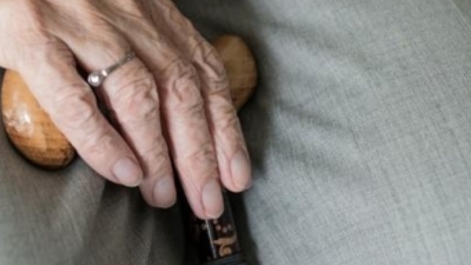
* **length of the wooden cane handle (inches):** 4.4
